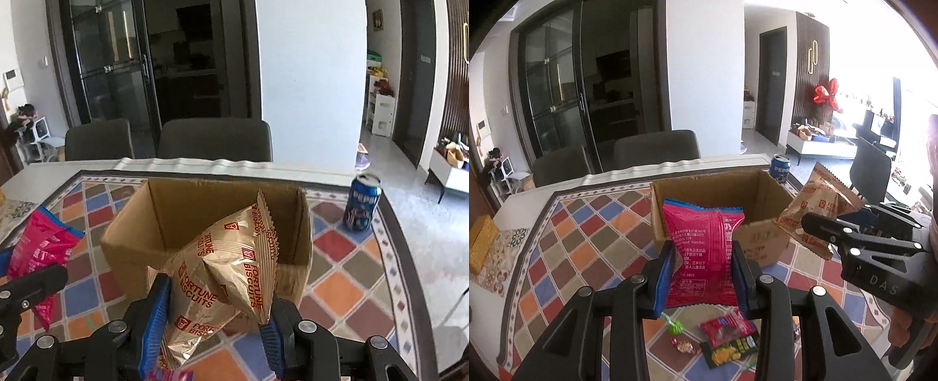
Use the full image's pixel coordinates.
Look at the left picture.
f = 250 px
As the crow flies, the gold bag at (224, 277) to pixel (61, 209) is 68.0 cm.
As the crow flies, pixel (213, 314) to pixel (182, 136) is 74.9 cm.
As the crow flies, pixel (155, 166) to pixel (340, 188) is 54.2 cm.
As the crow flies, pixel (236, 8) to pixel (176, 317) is 159.1 cm.
